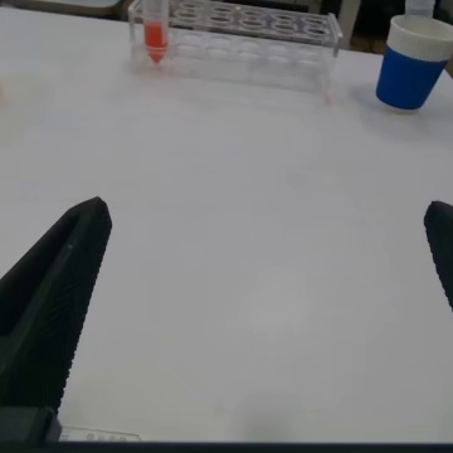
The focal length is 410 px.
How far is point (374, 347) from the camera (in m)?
0.259
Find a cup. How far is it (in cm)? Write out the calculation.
Position in the image: (423, 42)
Edge pixels: (383, 56), (442, 69)
Size in pixels = √((442 − 383)² + (69 − 56)²) = 60 px
Actual size ≈ 6.5 cm
Distance = focal length × actual size ÷ size in pixels = 410 × 6.5 ÷ 60 = 44.4 cm
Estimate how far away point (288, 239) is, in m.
0.320
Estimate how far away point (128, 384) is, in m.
0.227
